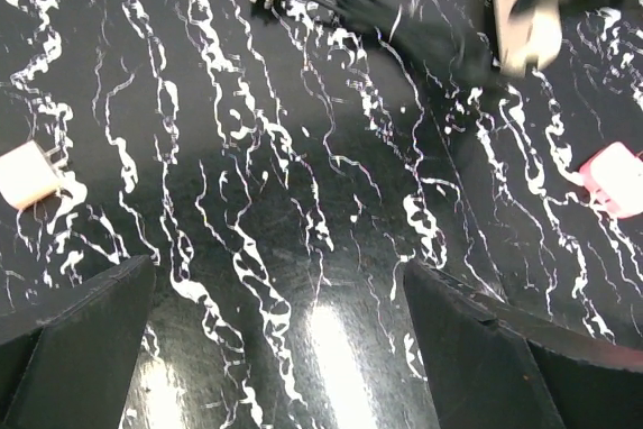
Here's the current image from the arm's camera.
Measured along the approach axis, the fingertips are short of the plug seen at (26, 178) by 17.2 cm.
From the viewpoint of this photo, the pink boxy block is 41.9 cm away.
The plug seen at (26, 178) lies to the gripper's left.
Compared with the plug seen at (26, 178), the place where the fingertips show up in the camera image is lower.
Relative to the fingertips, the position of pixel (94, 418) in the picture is lower.
